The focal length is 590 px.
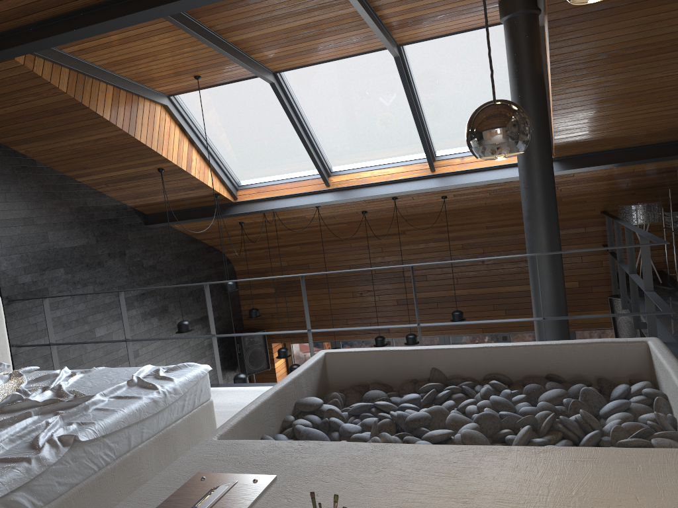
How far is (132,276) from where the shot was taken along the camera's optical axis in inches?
304

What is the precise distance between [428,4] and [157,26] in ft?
7.18

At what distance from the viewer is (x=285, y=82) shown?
6.17m

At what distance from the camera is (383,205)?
25.5ft

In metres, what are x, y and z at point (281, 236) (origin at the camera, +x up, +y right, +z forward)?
(0.25, -0.90, 9.09)

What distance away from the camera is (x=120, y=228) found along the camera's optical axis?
299 inches

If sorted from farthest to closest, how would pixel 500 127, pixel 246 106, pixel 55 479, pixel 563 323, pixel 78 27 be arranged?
pixel 246 106
pixel 563 323
pixel 78 27
pixel 55 479
pixel 500 127

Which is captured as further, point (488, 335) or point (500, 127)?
point (488, 335)

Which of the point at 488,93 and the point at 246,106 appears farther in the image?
the point at 246,106

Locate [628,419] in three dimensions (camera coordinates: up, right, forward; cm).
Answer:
(-68, 119, 240)

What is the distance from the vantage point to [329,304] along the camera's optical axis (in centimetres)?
977

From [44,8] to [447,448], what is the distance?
156 inches

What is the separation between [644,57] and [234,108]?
411 centimetres

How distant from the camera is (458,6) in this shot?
15.9ft

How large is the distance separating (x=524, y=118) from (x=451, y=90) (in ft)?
16.5

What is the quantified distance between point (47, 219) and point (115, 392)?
4.27 m

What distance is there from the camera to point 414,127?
656 cm

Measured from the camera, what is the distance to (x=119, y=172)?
265 inches

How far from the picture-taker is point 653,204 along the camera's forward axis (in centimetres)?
713

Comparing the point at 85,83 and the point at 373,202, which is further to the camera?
the point at 373,202

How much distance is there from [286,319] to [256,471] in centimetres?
812

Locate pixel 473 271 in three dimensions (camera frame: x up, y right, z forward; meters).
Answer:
(-0.29, 2.05, 8.93)

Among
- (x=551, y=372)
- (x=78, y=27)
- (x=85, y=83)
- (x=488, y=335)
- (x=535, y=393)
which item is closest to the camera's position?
(x=535, y=393)
